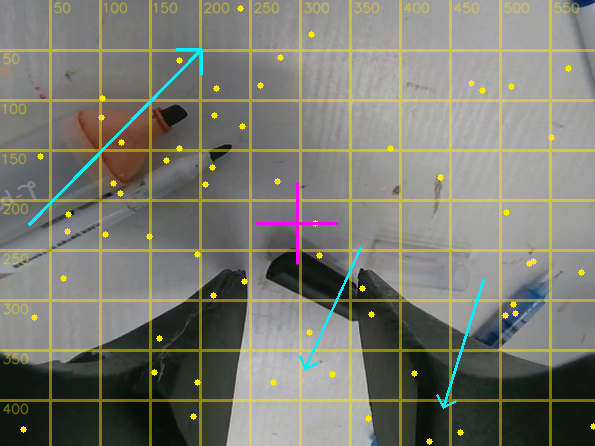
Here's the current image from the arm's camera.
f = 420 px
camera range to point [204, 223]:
5.7 inches
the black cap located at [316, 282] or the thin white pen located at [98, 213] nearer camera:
the thin white pen
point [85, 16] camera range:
4.4 inches
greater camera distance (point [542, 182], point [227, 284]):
point [542, 182]
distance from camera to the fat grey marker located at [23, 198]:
4.6 inches
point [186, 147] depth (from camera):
5.2 inches
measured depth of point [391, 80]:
5.3 inches
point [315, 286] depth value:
6.1 inches
